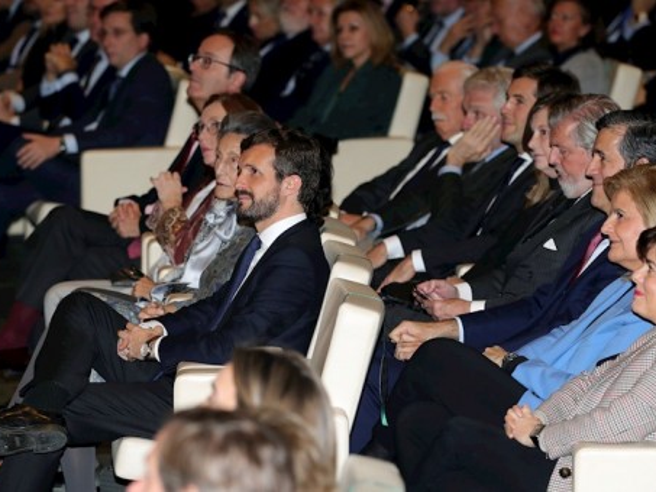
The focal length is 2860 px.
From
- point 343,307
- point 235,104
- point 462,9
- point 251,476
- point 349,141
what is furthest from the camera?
point 462,9

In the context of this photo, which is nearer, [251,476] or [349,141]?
[251,476]

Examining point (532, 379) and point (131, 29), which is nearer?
point (532, 379)

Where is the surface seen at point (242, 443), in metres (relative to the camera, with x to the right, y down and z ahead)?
(-0.11, 0.25, 3.56)

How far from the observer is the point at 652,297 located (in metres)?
6.01

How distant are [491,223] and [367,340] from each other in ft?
9.76

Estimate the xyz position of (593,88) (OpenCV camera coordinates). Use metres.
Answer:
(1.15, -0.68, 12.43)

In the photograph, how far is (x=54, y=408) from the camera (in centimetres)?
702

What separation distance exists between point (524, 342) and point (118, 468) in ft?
4.52

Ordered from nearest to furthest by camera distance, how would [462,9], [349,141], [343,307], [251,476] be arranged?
[251,476]
[343,307]
[349,141]
[462,9]

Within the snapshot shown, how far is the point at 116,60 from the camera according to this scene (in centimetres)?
1288

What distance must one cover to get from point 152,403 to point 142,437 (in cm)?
10

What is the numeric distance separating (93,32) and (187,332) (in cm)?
677

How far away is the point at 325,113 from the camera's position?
511 inches

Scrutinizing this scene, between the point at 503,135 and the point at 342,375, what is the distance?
10.5 ft

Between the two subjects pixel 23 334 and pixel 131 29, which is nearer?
pixel 23 334

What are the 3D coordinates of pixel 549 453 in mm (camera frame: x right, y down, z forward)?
(472, 442, 6090)

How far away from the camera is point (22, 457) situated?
6.94 meters

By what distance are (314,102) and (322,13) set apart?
74 cm

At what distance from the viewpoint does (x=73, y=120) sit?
44.6ft

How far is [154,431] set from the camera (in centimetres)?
688

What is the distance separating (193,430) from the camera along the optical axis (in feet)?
11.8

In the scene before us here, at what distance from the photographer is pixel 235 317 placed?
7.14 meters
